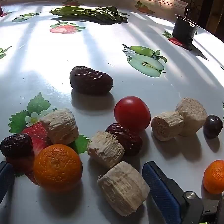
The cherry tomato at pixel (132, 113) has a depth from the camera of 5 inches.
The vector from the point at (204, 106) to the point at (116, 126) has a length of 6 inches.
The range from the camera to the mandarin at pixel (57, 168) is 3 inches.
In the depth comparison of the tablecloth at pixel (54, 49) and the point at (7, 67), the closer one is the point at (7, 67).
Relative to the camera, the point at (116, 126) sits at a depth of 5 inches.
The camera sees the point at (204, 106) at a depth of 7 inches.
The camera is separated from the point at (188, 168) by 5 inches.
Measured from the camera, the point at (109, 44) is 9 inches away.
